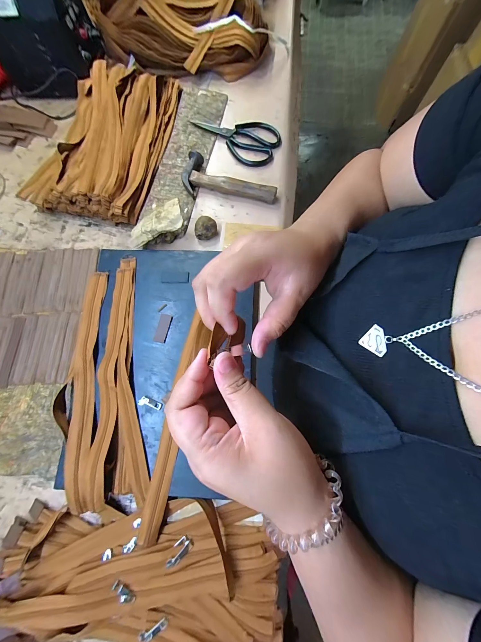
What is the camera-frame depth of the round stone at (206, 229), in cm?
46.1
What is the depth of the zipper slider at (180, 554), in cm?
34.1
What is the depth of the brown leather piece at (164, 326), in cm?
41.0
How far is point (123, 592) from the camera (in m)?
0.317
